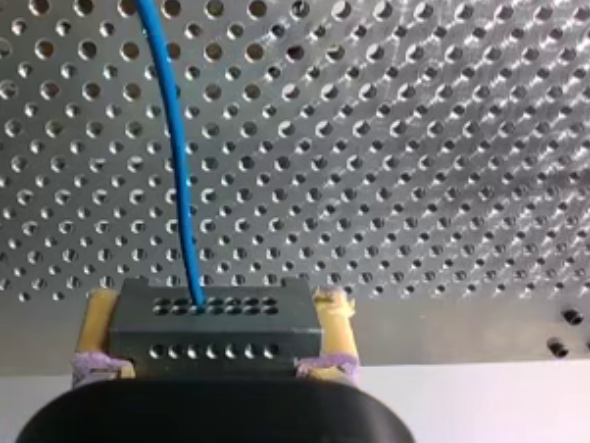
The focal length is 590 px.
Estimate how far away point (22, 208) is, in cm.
32.2
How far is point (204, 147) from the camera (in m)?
0.312
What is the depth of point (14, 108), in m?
0.292
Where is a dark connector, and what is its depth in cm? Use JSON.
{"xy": [204, 328], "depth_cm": 9.9}
